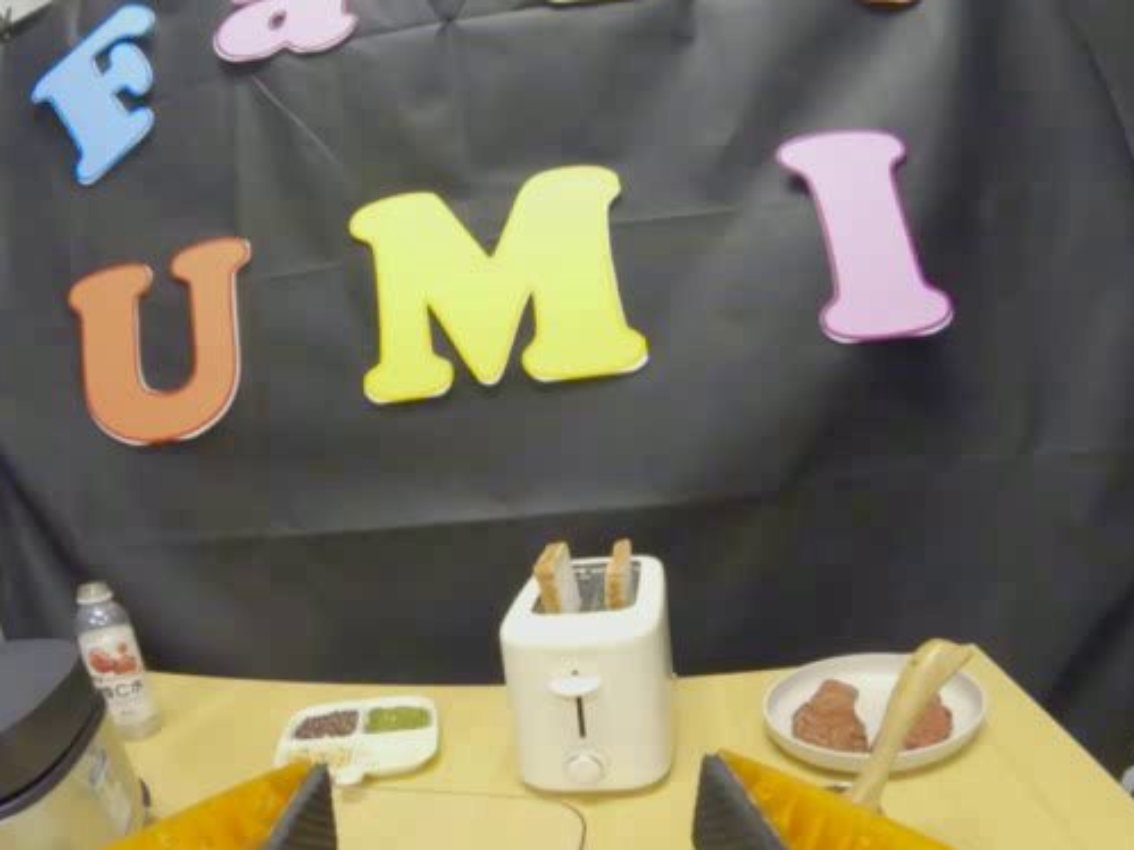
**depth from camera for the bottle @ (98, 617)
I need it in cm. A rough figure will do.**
Estimated at 69 cm.

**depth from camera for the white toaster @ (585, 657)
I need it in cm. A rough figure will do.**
Estimated at 53 cm.

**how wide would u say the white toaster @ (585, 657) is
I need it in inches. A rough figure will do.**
Looks like 5 in.

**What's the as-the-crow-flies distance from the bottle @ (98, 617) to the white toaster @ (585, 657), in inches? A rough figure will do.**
approx 20 in

